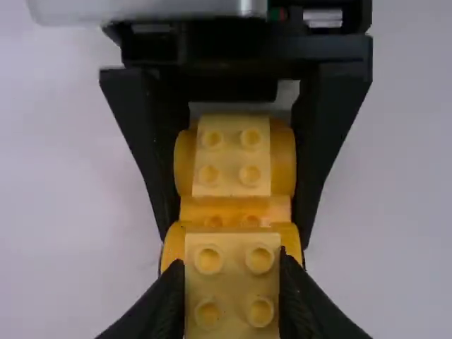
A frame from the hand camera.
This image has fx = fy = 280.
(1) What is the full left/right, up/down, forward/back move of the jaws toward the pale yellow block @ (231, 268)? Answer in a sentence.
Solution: In the end effector's own frame, reaching the pale yellow block @ (231, 268) takes a move of 0.1 centimetres left, 0.6 centimetres up and 0.4 centimetres back.
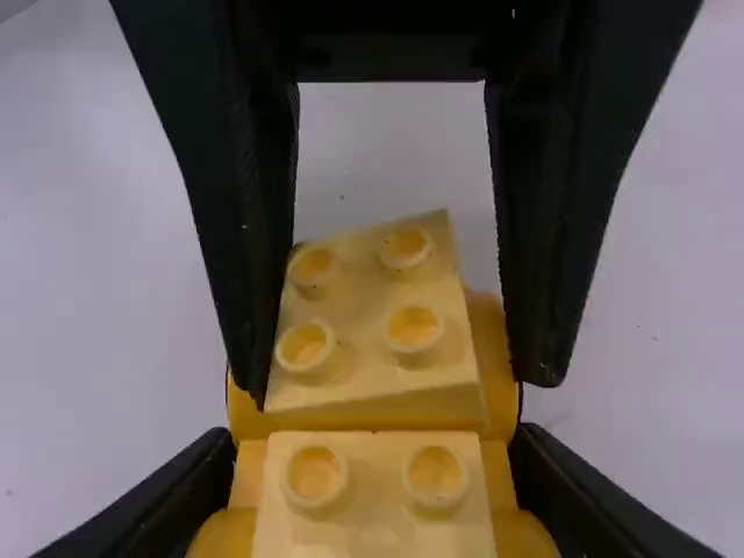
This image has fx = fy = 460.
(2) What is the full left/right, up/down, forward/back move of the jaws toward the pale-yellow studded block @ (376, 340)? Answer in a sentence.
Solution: In the end effector's own frame, reaching the pale-yellow studded block @ (376, 340) takes a move of 0.0 centimetres left, 3.2 centimetres up and 0.7 centimetres back.
